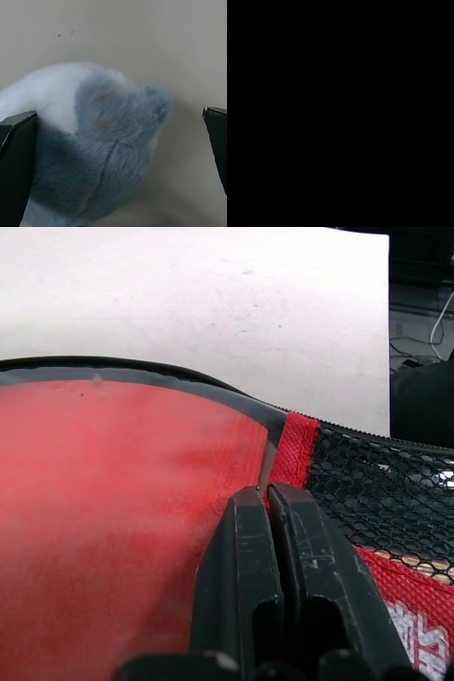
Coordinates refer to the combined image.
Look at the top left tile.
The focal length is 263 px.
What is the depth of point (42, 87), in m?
0.10
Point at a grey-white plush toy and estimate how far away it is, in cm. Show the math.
Location: (82, 163)
Endpoints: (34, 225), (94, 64)
Size in the image = sqrt((94 - 34)^2 + (225 - 64)^2) = 172 px
Physical size: about 6.2 cm
Depth = focal length * physical size / size in the image = 263 * 6.2 / 172 = 9.5 cm
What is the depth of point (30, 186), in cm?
8.4
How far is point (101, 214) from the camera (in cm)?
9.2
